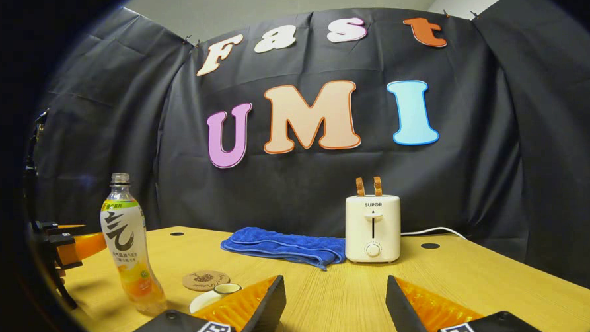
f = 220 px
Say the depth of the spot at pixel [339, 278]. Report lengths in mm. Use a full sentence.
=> Looking through the camera, the spot at pixel [339, 278] is about 337 millimeters away.
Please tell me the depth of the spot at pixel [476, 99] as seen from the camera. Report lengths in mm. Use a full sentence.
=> The spot at pixel [476, 99] appears at a camera distance of 549 millimeters.
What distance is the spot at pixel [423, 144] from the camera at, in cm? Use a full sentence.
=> The spot at pixel [423, 144] has a depth from the camera of 63.6 centimeters.
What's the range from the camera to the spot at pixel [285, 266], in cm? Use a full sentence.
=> Relative to the camera, the spot at pixel [285, 266] sits at a depth of 42.0 centimeters.
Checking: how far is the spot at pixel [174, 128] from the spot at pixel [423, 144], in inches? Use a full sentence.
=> The straight-line distance between the spot at pixel [174, 128] and the spot at pixel [423, 144] is 47.5 inches.
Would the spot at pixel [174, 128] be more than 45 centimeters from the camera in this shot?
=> yes
